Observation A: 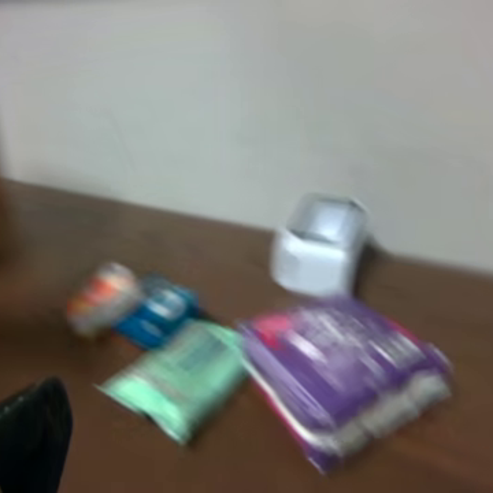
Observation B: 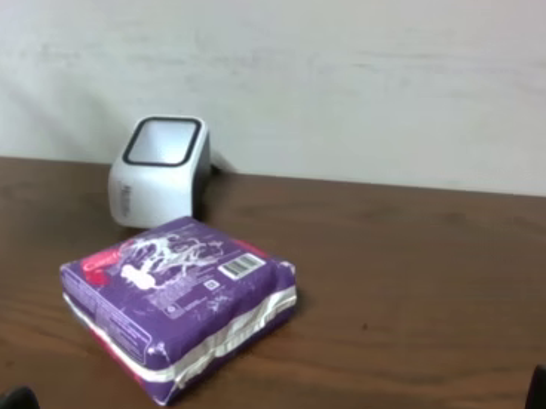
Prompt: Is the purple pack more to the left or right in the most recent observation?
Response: left

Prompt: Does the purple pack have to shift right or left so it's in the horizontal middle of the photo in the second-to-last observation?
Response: left

